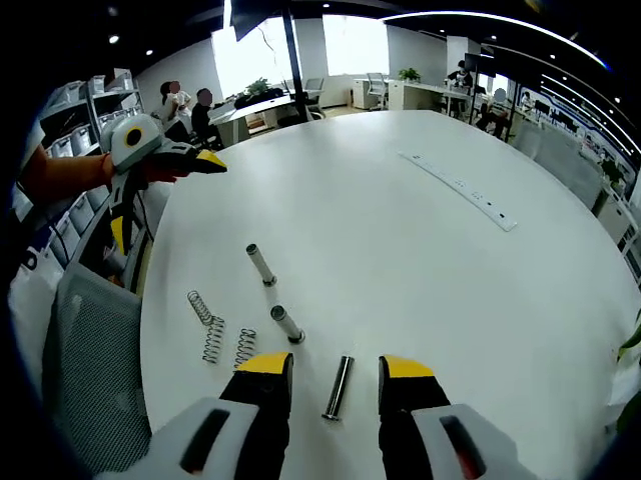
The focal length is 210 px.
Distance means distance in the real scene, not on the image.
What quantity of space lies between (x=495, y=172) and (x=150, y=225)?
49.48 inches

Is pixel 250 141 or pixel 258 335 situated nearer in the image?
pixel 258 335

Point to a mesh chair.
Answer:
[91,341]

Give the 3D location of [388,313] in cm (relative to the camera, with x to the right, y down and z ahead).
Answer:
(5.9, 5.8, 20.3)

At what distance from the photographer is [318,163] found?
427mm

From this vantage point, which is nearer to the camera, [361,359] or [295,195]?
[361,359]

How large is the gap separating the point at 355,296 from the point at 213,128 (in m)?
3.376

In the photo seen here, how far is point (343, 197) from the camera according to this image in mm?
335

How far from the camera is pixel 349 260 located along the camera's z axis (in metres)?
0.250

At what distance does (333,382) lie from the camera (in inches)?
6.46

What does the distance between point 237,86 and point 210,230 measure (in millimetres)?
4395

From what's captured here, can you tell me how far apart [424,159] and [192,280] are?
509mm

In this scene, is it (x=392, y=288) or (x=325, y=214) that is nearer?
(x=392, y=288)

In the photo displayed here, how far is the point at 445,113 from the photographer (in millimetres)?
3010

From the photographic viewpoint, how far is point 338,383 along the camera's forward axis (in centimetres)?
15.6

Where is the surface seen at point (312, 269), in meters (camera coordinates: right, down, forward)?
(-0.019, 0.016, 0.247)

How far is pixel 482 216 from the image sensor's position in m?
0.284

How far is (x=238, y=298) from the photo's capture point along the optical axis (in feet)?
0.749
